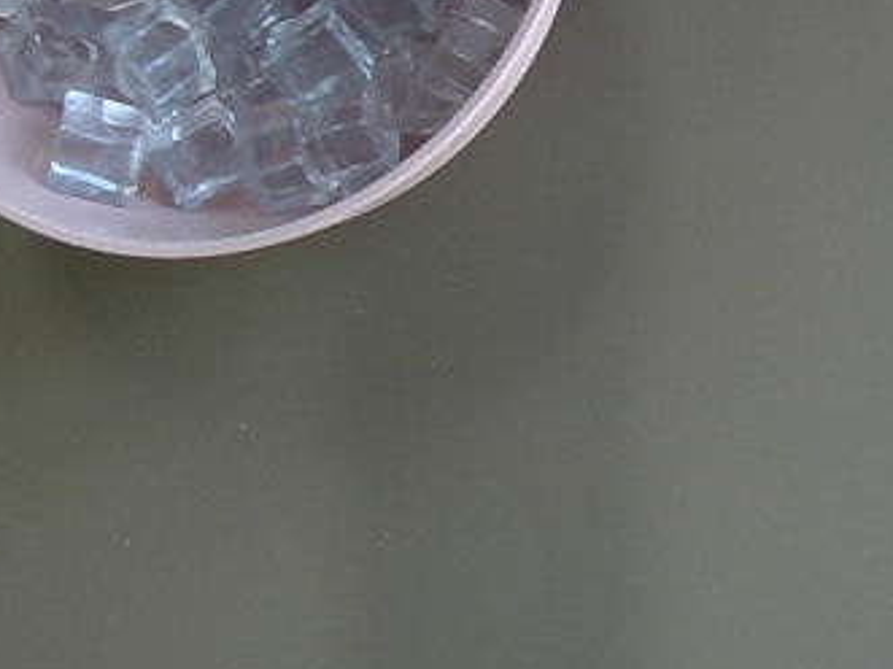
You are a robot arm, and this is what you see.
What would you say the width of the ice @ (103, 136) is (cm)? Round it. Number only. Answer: 2
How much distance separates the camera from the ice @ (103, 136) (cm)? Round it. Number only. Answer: 34
